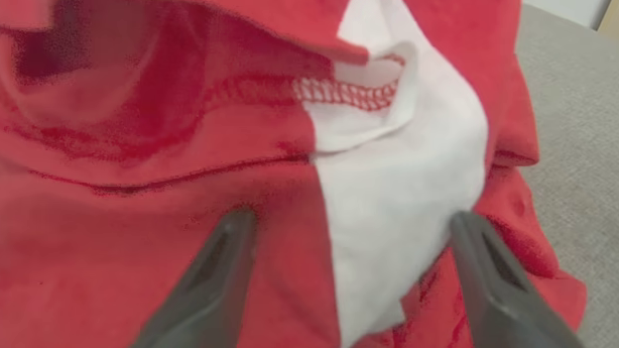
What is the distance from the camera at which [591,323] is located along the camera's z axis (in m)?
0.193

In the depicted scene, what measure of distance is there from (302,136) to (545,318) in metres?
0.057

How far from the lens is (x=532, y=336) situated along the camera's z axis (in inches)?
2.85

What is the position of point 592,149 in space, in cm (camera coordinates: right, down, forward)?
(18.9, -1.7, 31.4)

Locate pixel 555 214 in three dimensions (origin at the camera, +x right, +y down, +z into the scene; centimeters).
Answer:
(13.0, 2.1, 24.8)

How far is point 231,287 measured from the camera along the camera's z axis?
8.7 cm

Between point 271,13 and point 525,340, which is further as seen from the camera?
point 271,13

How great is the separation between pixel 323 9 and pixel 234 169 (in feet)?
0.127

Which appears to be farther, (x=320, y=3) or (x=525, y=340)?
(x=320, y=3)

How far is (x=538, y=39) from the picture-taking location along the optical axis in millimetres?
494

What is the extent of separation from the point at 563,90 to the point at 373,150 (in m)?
0.355

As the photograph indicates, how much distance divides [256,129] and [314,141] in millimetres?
12

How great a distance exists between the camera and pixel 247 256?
0.313 ft

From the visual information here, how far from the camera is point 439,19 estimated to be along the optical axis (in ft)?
0.398

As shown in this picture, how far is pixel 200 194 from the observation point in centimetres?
10.5

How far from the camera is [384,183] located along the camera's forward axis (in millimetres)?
100

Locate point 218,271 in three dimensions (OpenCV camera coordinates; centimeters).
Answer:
(-1.6, 1.8, 8.8)

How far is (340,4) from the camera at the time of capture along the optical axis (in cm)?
10.9

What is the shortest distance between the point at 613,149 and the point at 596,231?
4.15 inches
